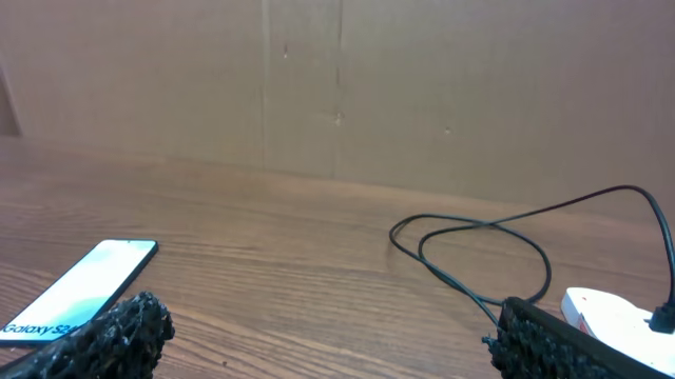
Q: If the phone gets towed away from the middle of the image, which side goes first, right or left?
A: Left
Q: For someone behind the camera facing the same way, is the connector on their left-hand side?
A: No
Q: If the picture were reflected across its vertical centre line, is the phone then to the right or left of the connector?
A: Right
